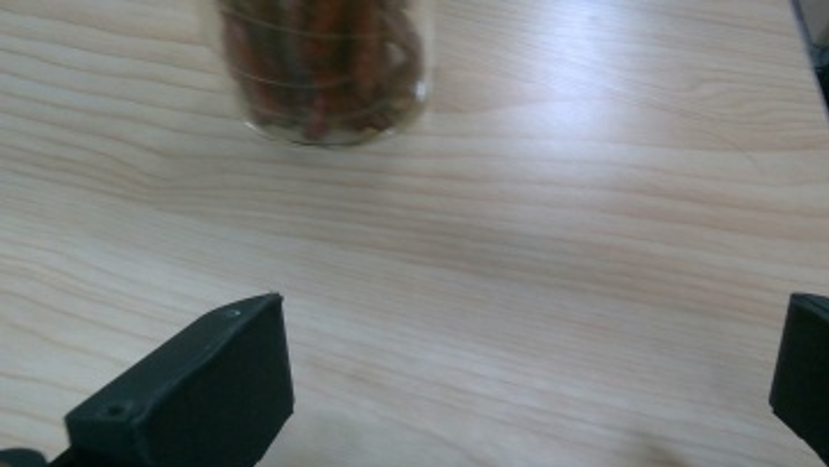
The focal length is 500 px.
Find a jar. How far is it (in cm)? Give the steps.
Pixel: (329, 58)
Edge pixels: (229, 72), (428, 72)
Apparent size = 428 - 229 = 199 px
True size ≈ 5.6 cm
Depth = focal length × true size / apparent size = 500 × 5.6 / 199 = 14.1 cm
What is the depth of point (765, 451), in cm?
11.3
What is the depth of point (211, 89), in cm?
15.9
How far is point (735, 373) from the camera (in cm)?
12.3
